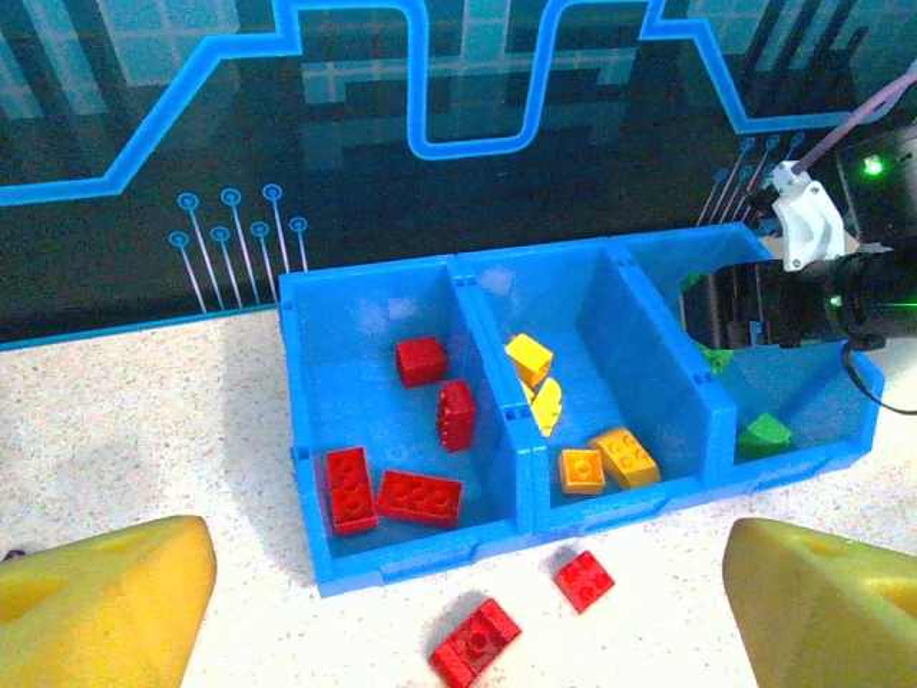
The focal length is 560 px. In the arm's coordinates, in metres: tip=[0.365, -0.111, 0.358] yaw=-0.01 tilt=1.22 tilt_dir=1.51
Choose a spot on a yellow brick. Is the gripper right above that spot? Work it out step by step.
Yellow brick: pixel (632, 466)
Going straight down, the gripper lands: below the picture
Error right in the picture ≈ 0.173 m
Error up in the picture ≈ 0.204 m
Picture right, in the arm's axes = (cos(yaw), sin(yaw)) = (cos(-0.01), sin(-0.01)) = (1.000, -0.010)
Picture up, in the arm's axes = (-sin(yaw), cos(yaw)) = (0.010, 1.000)
Move = error right · picture right + error up · picture up = 0.173 · (1.000, -0.010) + 0.204 · (0.010, 1.000) = (0.175, 0.202) m
Goal = tip + move = (0.365, -0.111) + (0.175, 0.202) = (0.540, 0.091) m
Length of the move = √(0.175² + 0.202²) = 0.267 m
Lined up (within 0.02 m)? 0.267 ≥ 0.02, so no
